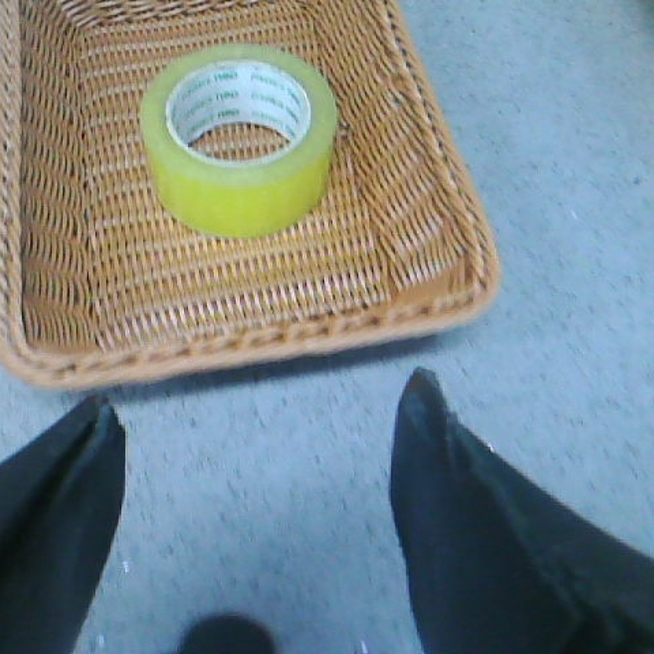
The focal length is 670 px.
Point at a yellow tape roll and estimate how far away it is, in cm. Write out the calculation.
Pixel: (222, 85)
Edge pixels: (239, 45), (239, 236)
Size in pixels = 236 - 45 = 191 px
True size ≈ 11.5 cm
Depth = focal length * true size / size in pixels = 670 * 11.5 / 191 = 40.3 cm
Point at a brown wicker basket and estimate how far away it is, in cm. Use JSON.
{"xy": [108, 293], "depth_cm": 37.7}
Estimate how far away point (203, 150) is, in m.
0.426
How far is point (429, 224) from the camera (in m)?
0.359
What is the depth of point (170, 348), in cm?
29.8
